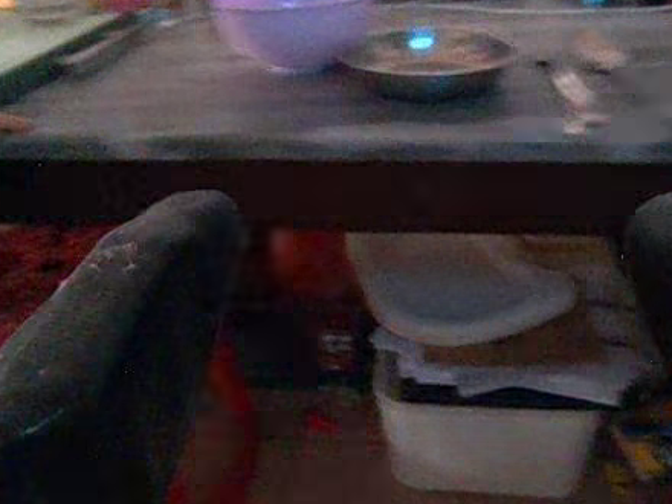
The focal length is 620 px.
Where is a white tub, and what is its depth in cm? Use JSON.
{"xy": [491, 411], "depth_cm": 77.0}
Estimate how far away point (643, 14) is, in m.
0.657
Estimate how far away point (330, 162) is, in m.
0.391
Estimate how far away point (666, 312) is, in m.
0.088
